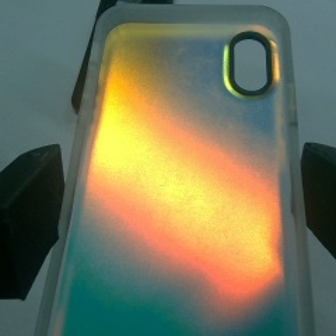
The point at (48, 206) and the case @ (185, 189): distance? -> Roughly 3.8 cm.
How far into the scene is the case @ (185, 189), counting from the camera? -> Roughly 8.6 cm.
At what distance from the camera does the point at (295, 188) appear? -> Roughly 8.7 cm.
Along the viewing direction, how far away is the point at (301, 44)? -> Roughly 23.5 cm.
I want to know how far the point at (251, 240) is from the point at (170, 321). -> Roughly 2.9 cm.
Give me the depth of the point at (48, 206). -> Roughly 8.1 cm.
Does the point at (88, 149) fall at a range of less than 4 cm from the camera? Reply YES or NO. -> NO.
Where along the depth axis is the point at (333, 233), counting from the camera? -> Roughly 8.6 cm.
